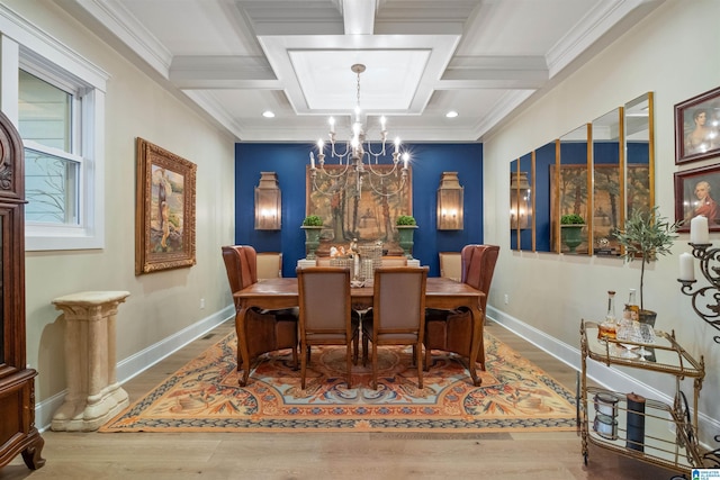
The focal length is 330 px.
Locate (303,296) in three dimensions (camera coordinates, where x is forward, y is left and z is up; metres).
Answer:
(2.53, 0.43, -0.43)

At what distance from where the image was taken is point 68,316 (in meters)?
2.15

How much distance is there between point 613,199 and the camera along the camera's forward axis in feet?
8.64

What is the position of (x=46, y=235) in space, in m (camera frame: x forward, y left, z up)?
(2.17, 2.04, 0.03)

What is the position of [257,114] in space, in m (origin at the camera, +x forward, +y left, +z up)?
(4.65, 1.44, 1.76)

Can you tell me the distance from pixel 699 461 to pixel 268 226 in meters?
4.92

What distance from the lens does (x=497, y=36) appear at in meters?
2.87

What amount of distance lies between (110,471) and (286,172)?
14.2 feet

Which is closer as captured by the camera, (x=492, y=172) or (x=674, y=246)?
(x=674, y=246)

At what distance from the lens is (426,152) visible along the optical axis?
5402mm

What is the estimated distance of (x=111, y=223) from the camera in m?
2.73

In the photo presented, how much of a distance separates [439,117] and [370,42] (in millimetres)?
2389

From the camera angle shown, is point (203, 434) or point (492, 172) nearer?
point (203, 434)

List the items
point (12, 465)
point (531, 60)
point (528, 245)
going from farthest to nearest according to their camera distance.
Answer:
point (528, 245) > point (531, 60) > point (12, 465)

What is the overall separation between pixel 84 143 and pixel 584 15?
393cm

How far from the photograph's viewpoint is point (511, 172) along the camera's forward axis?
435cm

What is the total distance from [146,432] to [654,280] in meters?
3.46

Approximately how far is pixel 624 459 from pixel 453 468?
0.95 meters

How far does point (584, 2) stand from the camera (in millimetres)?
2434

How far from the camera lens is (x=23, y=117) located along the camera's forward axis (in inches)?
83.5

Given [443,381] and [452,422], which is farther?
[443,381]

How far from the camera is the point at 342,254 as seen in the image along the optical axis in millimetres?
4461

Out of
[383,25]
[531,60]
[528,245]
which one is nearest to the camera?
[383,25]
